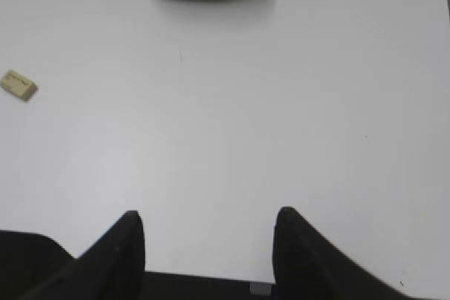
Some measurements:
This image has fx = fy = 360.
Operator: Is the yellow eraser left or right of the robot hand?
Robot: In the photo, the yellow eraser is found to the left of the gripper.
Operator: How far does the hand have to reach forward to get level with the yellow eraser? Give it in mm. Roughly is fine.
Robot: The forward offset of the yellow eraser from the gripper's fingertips along the tool axis is 286 mm.
